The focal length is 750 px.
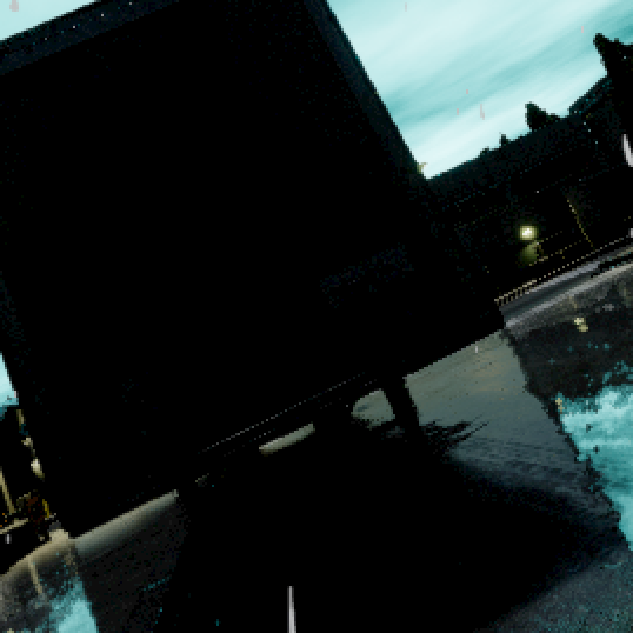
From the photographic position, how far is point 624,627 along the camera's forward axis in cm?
353

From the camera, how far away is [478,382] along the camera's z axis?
13894 mm

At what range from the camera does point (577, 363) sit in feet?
35.4

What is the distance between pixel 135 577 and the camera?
8.77 meters

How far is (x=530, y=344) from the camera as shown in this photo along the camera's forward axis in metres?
15.9

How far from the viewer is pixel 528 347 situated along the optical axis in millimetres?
15713

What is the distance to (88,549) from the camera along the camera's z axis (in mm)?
14512

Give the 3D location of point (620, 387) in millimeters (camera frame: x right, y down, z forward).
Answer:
(2954, 570, 8073)

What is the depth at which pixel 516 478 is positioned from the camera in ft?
21.5

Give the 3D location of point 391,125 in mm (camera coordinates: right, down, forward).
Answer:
(450, -1188, 4494)

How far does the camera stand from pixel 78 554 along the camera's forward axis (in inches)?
570

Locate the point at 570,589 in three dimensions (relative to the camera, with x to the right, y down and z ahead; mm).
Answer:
(1191, 1233, 4112)
